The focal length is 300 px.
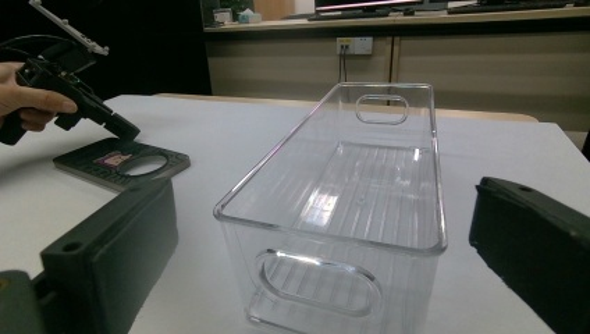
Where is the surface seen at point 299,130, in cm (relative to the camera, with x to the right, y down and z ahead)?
(0.4, -2.8, 23.3)

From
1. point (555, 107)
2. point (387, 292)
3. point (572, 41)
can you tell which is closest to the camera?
point (387, 292)

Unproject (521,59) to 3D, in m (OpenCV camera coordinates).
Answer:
(0.958, -0.452, 1.267)

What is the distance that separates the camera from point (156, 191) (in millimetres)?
76

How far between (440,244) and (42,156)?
497 millimetres

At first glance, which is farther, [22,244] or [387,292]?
[22,244]

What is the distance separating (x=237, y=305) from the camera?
7.08 inches

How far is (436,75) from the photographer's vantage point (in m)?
1.419

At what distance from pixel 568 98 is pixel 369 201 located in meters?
1.528

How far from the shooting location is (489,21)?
0.942 m

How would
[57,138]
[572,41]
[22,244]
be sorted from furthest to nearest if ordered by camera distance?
[572,41] > [57,138] > [22,244]

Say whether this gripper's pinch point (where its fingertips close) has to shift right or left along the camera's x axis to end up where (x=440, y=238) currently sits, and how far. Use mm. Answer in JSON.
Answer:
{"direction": "right", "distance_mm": 45}

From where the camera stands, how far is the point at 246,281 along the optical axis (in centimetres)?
15.4

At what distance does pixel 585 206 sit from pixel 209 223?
0.303 meters

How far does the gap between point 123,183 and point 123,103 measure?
38.5cm

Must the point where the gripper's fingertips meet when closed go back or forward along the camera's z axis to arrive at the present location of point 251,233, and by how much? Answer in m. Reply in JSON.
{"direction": "forward", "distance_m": 0.021}

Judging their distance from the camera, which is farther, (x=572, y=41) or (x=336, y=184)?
(x=572, y=41)

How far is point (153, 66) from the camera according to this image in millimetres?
1454

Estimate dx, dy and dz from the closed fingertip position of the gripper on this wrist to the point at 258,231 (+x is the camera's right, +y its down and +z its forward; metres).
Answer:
(-0.025, 0.022, 0.019)

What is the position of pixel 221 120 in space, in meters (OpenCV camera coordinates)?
(-0.115, -0.073, 0.482)

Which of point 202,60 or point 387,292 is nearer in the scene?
point 387,292

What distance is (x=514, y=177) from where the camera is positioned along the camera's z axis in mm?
282

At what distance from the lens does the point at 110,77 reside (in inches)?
48.82

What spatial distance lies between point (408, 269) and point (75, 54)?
0.426m

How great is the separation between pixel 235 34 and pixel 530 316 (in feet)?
4.482

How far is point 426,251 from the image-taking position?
0.349ft

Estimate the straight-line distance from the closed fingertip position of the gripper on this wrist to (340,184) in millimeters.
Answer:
182
